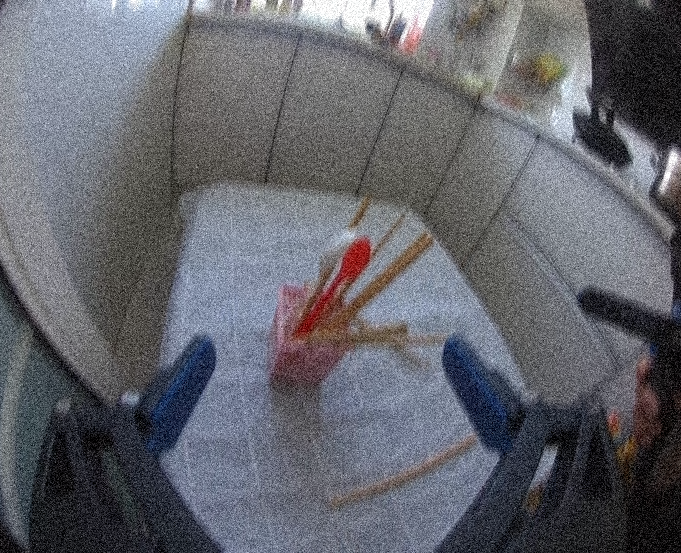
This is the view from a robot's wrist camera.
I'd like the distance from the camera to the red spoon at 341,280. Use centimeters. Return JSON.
{"answer_cm": 27.6}

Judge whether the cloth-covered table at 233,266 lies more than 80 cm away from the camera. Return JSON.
{"answer": false}

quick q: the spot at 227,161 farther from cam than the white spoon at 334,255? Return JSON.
{"answer": true}

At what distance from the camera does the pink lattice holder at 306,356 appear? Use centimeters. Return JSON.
{"answer_cm": 26.9}

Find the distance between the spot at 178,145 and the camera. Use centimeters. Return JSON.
{"answer_cm": 79.7}

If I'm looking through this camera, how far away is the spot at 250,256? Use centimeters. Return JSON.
{"answer_cm": 44.5}

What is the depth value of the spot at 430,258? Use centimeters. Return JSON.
{"answer_cm": 61.6}

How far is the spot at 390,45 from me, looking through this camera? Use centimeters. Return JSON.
{"answer_cm": 99.9}

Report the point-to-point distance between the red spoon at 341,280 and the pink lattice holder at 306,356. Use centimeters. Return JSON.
{"answer_cm": 8.5}

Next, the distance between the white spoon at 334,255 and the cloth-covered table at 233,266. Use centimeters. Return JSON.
{"answer_cm": 22.4}

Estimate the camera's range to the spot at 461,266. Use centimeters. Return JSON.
{"answer_cm": 107.3}

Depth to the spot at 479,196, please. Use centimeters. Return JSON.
{"answer_cm": 96.8}

